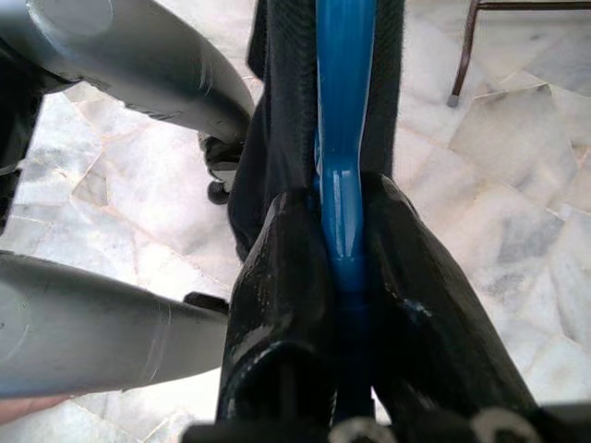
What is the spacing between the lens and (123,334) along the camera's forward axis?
0.985 ft

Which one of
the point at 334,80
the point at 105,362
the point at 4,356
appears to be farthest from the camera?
the point at 105,362

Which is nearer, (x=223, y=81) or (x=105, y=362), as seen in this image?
(x=105, y=362)

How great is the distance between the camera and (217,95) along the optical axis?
1.202 ft

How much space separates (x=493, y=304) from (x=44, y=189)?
3.617 ft

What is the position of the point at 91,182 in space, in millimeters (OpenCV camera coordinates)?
(-507, -87, 922)

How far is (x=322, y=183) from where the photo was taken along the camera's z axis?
74 mm

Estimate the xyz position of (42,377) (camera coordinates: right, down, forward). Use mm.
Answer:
(-181, 114, 264)

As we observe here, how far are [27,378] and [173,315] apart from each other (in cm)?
11.5

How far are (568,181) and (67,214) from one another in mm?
1225

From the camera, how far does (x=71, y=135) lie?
0.96 m

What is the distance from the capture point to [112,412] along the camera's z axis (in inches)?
31.43

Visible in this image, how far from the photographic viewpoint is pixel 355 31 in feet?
0.20

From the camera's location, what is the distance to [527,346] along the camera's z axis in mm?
827

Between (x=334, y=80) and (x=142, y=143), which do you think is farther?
(x=142, y=143)

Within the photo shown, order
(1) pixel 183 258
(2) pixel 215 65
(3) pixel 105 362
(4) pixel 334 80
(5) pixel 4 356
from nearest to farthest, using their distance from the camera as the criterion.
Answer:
1. (4) pixel 334 80
2. (5) pixel 4 356
3. (3) pixel 105 362
4. (2) pixel 215 65
5. (1) pixel 183 258

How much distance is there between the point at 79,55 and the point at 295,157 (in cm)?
25.6

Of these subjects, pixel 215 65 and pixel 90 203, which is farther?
pixel 90 203

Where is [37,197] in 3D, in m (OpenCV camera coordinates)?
(-0.635, -0.050, 0.912)

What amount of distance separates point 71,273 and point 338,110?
0.30 metres

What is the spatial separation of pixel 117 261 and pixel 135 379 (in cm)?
62.2

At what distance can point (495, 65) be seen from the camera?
3.269 feet

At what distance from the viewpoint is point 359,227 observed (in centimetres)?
6.9
